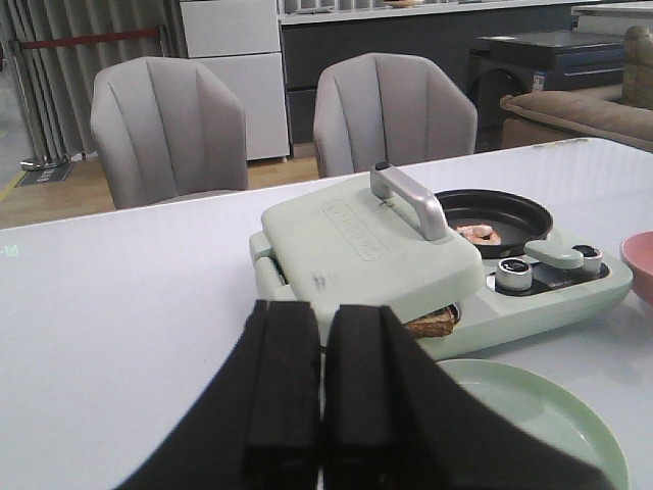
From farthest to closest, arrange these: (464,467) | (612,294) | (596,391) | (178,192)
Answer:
(178,192), (612,294), (596,391), (464,467)

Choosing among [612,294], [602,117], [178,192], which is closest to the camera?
[612,294]

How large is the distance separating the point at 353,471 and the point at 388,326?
32 millimetres

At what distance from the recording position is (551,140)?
5.783ft

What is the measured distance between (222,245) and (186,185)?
1.12m

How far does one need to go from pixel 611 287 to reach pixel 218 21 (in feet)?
10.10

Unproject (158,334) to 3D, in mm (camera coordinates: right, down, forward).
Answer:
(-188, 125, 562)

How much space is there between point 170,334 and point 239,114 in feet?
4.07

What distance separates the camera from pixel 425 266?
0.44 meters

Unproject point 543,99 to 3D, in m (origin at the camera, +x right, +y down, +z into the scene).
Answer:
(0.790, -0.449, 1.844)

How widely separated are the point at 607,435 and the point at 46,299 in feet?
2.06

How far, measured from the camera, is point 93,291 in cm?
65.4

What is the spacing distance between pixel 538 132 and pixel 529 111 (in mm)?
88

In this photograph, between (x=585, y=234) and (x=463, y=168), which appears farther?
(x=463, y=168)

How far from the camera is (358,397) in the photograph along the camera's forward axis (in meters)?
0.09

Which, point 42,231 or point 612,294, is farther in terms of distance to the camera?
point 42,231

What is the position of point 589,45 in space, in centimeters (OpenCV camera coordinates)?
(105.9, -71.5, 204.1)

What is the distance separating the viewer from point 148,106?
1677 millimetres

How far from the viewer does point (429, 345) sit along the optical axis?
0.45 meters

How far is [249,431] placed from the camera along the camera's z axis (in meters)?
0.07

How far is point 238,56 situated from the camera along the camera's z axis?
10.562 ft

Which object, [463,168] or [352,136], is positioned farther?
[352,136]

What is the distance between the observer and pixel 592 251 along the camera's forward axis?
0.52 m
